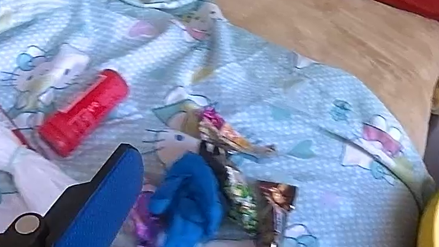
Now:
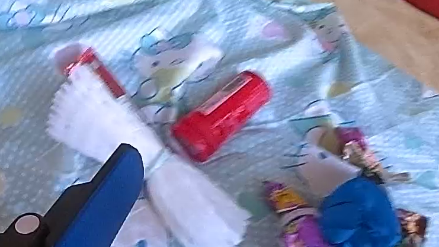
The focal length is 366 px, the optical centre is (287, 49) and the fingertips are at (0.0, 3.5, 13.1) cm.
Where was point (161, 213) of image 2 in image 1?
[26, 202]
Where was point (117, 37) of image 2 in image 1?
out of view
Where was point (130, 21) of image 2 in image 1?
[6, 43]
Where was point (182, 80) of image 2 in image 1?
[48, 87]
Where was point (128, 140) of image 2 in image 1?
out of view
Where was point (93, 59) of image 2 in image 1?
out of view
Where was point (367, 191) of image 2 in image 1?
[193, 164]
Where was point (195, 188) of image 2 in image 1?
[47, 176]
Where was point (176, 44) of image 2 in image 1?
[48, 57]
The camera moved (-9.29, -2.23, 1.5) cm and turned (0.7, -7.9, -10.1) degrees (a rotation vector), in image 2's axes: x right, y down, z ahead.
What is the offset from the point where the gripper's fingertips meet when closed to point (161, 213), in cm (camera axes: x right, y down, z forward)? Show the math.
Match in image 1: (26, 202)
Lens distortion: too large to triangulate
Estimated depth ≈ 19.7 cm
Right of the camera ≈ -7.7 cm
Down from the camera ≈ 10.0 cm
From the fingertips = (right, down, depth) − fingertips = (-7.7, 10.0, 19.7) − (0.0, 3.5, 13.1) = (-7.7, 6.5, 6.6) cm
Is that point where the fingertips would close? no
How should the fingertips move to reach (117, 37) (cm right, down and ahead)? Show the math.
Match in image 1: out of view, so can't triangulate
Estimated depth ≈ 29.8 cm
Right of the camera ≈ -15.0 cm
Down from the camera ≈ -1.1 cm
From the fingertips = (right, down, depth) − fingertips = (-15.0, -1.1, 29.8) − (0.0, 3.5, 13.1) = (-15.0, -4.6, 16.7) cm
Is that point where the fingertips would close? no
